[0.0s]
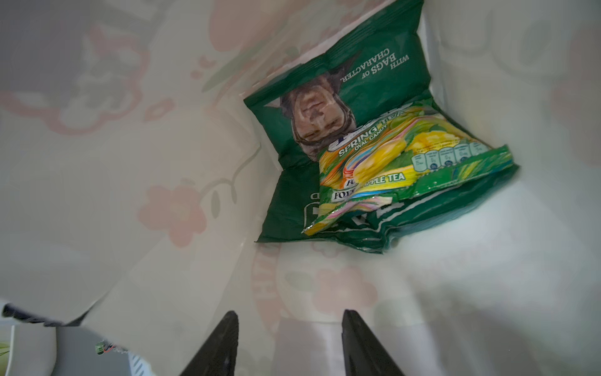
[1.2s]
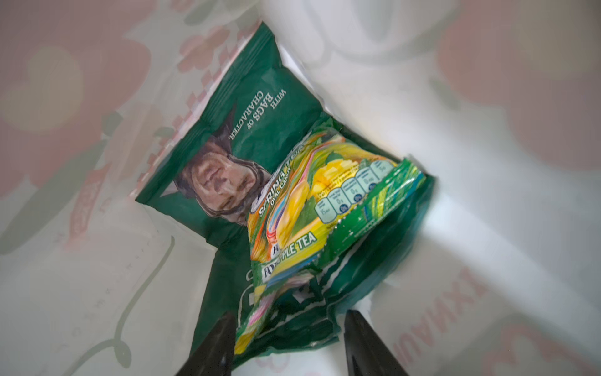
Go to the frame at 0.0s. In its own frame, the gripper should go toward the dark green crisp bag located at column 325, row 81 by 0.04 m right and 0.09 m up.
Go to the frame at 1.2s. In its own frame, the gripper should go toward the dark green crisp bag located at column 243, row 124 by 0.04 m left and 0.06 m up.
